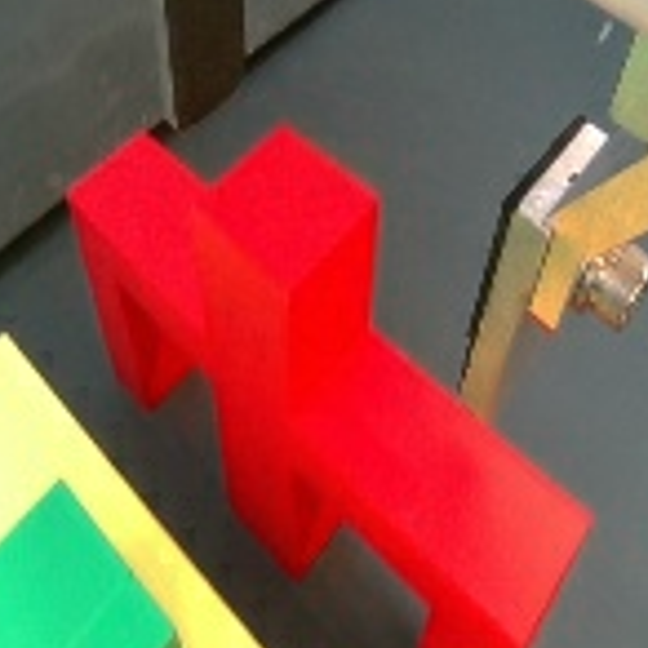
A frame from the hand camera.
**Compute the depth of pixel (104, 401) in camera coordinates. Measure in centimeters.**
24.9 cm or so.

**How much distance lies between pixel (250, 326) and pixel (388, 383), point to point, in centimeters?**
Roughly 3.7 cm.

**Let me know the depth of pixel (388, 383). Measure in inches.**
It's roughly 6.7 in from the lens.

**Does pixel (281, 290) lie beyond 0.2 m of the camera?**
No

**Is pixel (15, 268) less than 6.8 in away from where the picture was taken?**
No

